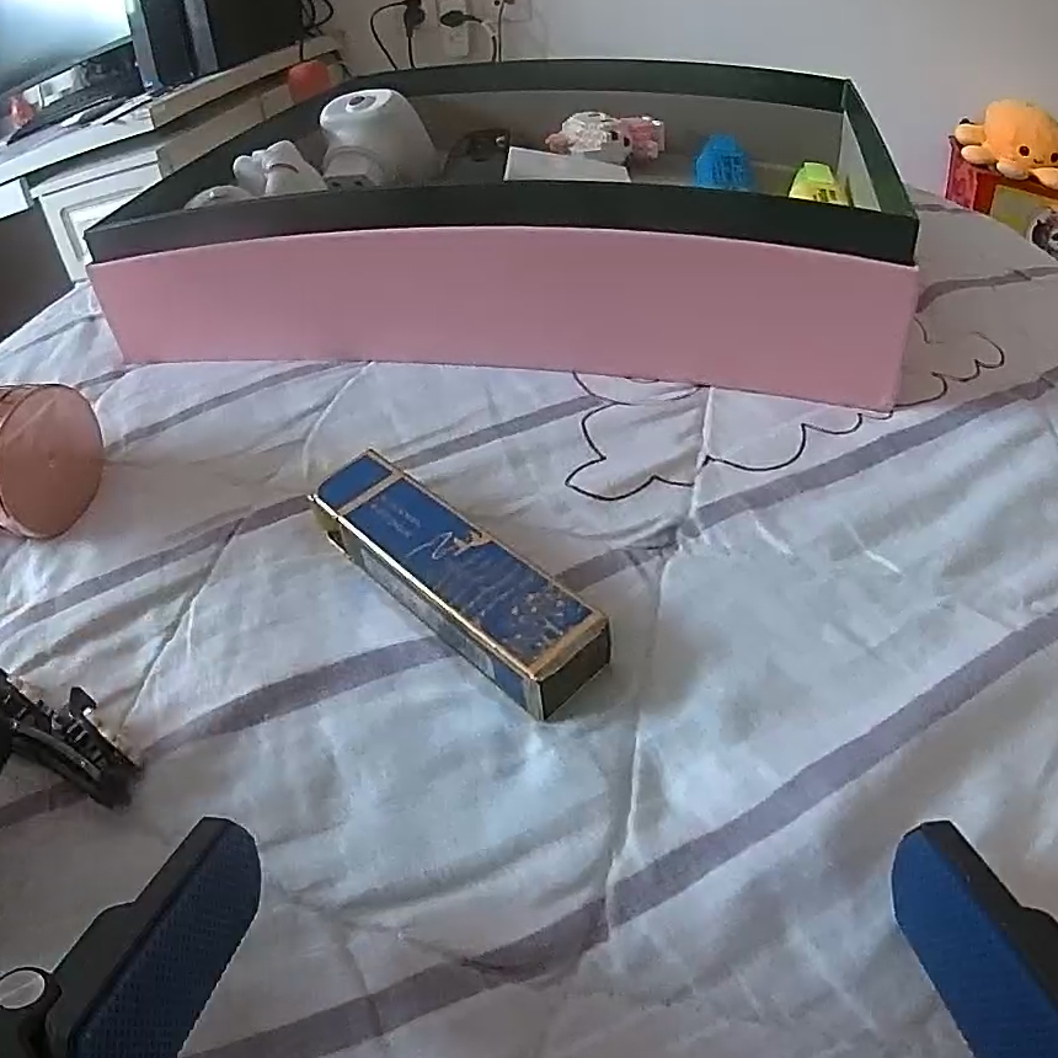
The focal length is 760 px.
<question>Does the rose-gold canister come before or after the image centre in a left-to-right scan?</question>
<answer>before</answer>
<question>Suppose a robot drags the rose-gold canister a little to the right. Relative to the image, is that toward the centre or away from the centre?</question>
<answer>toward the centre</answer>
